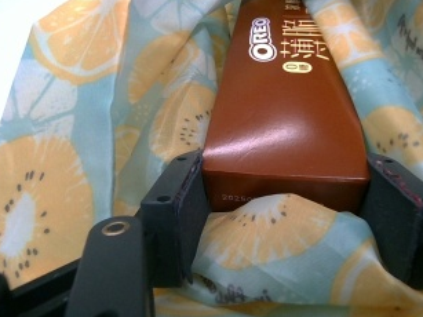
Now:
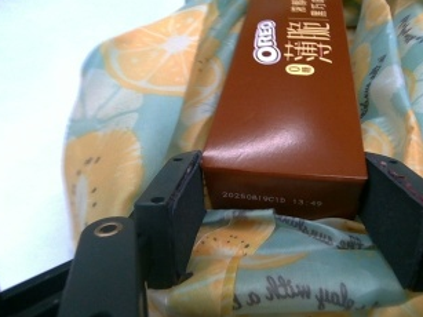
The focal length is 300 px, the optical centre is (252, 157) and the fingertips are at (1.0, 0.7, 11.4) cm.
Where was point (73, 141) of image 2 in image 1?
[3, 145]
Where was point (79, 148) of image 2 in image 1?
[9, 153]
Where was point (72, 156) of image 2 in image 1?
[2, 160]
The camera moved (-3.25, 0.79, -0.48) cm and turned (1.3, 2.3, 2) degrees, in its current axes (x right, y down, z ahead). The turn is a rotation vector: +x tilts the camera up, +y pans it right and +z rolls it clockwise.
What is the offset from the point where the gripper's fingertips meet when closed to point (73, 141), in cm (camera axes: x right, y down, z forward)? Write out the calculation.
In image 1: (3, 145)
Lens distortion: small
With the camera's turn undone = (3, 145) rotated by (-1.3, -2.3, -2) degrees = (-18, 161)
Parallax in x = -18 - 73 = -91 px
Pixels from centre = -18 - 252 = -270 px
Depth = (focal length × move right - pixels from centre × move ahead) / parallax = (300 × (-3.25) - (-270) × (-0.48)) / (-91) = (-975 - 129.6) / (-91) = -1104.6 / (-91) = 12.1 cm
Right of the camera = (x - centre x) × depth / focal length = (73 - 252) × 12.1 / 300 = -7.2 cm
Down from the camera = (y - centre y) × depth / focal length = (141 - 157) × 12.1 / 300 = -0.6 cm
From the fingertips = (right, down, depth) - fingertips = (-7.2, -0.6, 12.1) - (1.0, 0.7, 11.4) = (-8.2, -1.3, 0.7) cm
Would the fingertips close on that exact spot? no
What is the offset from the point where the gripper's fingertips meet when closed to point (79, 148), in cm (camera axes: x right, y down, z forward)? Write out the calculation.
In image 1: (9, 153)
Lens distortion: small
With the camera's turn undone = (9, 153) rotated by (-1.3, -2.3, -2) degrees = (-12, 169)
Parallax in x = -12 - 79 = -91 px
Pixels from centre = -12 - 252 = -264 px
Depth = (focal length × move right - pixels from centre × move ahead) / parallax = (300 × (-3.25) - (-264) × (-0.48)) / (-91) = (-975 - 126.72) / (-91) = -1101.72 / (-91) = 12.1 cm
Right of the camera = (x - centre x) × depth / focal length = (79 - 252) × 12.1 / 300 = -7.0 cm
Down from the camera = (y - centre y) × depth / focal length = (148 - 157) × 12.1 / 300 = -0.4 cm
From the fingertips = (right, down, depth) - fingertips = (-7.0, -0.4, 12.1) - (1.0, 0.7, 11.4) = (-8.0, -1.1, 0.7) cm
Would the fingertips close on that exact spot? no
